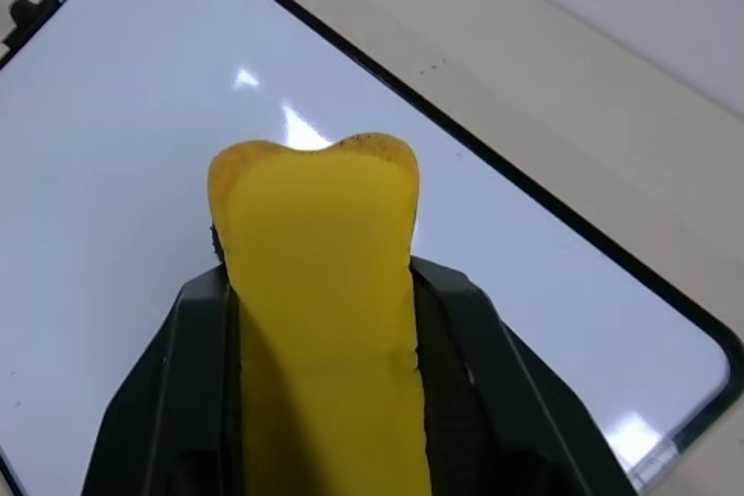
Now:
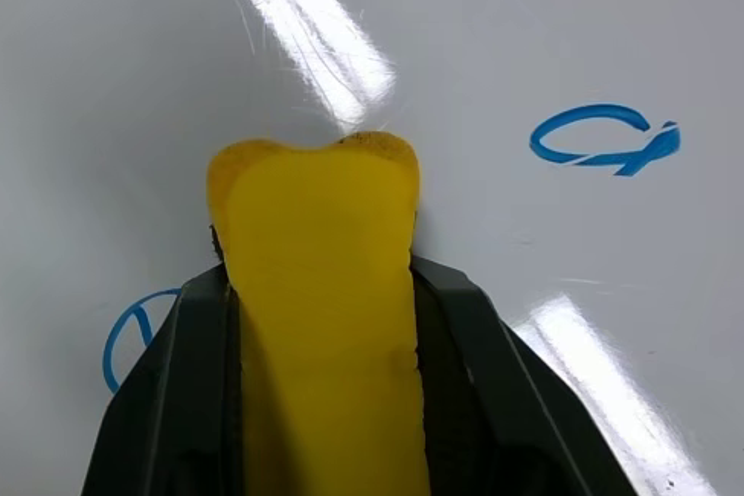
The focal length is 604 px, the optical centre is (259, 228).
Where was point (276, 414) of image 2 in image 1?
moved
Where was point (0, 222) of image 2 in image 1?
[109, 389]
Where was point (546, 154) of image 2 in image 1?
hidden
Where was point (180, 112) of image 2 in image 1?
hidden
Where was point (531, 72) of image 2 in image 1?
hidden
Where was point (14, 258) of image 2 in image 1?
hidden
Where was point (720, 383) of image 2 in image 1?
hidden
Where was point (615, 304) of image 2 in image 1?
hidden
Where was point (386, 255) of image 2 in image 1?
moved
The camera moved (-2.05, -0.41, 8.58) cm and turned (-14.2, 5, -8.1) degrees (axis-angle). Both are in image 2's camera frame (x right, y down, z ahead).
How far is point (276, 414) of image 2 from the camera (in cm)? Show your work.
Match in image 1: it moved, so can't triangulate
Depth ≈ 8.0 cm
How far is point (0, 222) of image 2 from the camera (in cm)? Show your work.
Match in image 1: (109, 389)
Lens distortion: small
Without the rotation = (109, 389) rotated by (14.2, -5, 8.1) degrees = (46, 212)
Parallax in x = 46 − 0 = 46 px
Pixels from centre = 46 − 259 = -213 px
Depth = (focal length × move right − pixels from centre × move ahead) / parallax = (604 × (-2.05) − (-213) × 8.58) / 46 = (-1238.2 − (-1827.54)) / 46 = 589.34 / 46 = 12.8 cm
